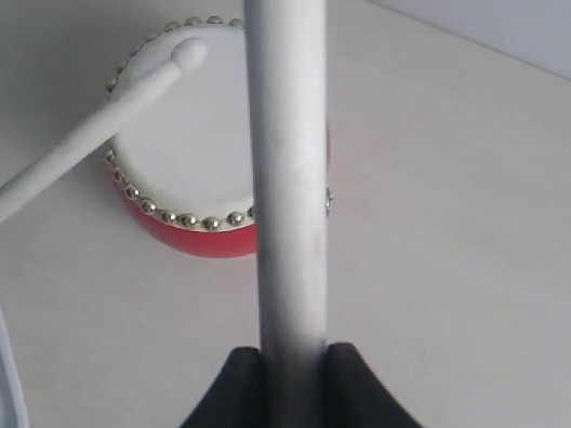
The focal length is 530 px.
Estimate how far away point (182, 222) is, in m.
0.28
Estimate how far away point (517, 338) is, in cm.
37.1
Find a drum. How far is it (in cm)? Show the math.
Pixel: (181, 161)
Endpoints: (170, 22), (183, 249)
Size in the image = sqrt((183 - 170)**2 + (249 - 22)**2) = 227 px
Physical size ~ 12.6 cm
Distance from the camera = focal length * physical size / size in the image = 530 * 12.6 / 227 = 29.4 cm
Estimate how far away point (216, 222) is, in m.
0.28
